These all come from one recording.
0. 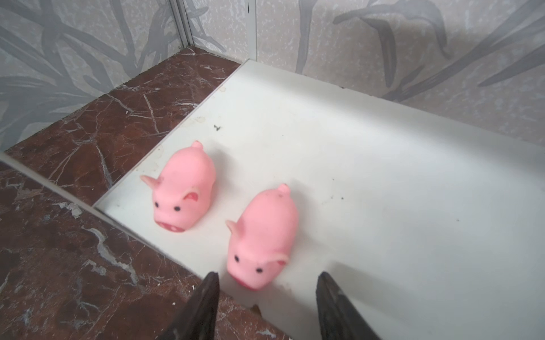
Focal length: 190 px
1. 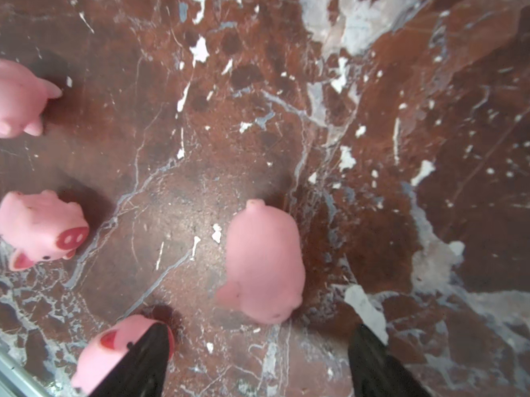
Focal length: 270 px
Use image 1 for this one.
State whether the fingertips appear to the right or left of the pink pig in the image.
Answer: right
